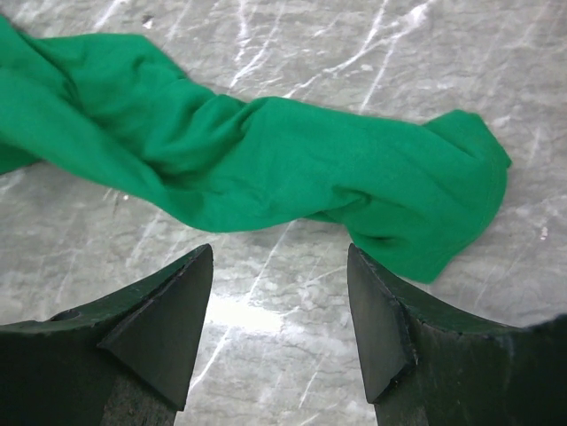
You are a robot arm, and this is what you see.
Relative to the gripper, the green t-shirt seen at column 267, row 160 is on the left.
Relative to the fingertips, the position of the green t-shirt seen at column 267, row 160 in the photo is higher.
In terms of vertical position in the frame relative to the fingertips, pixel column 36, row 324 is further down.
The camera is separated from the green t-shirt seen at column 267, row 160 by 26.7 cm.
